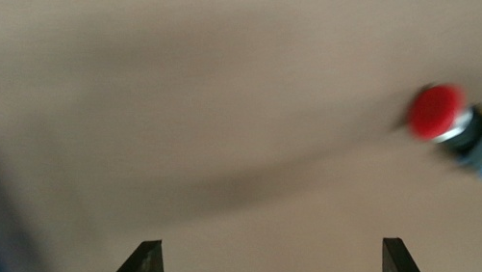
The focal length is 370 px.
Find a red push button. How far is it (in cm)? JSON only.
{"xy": [440, 116], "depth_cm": 22.7}
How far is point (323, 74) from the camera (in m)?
0.238
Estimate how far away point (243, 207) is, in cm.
25.9
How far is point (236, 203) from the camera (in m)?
0.257
